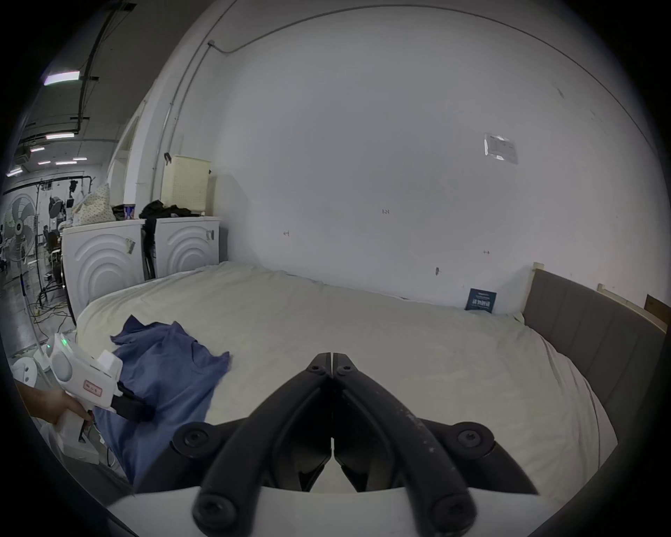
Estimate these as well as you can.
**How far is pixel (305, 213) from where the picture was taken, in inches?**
Depth: 49.1 in.

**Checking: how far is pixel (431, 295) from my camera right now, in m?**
Estimated at 1.046 m.

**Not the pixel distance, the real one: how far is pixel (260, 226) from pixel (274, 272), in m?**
0.420 m or so.

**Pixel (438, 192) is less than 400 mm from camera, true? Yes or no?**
no

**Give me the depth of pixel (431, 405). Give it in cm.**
The depth is 33.9 cm.

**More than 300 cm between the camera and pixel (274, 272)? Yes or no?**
no

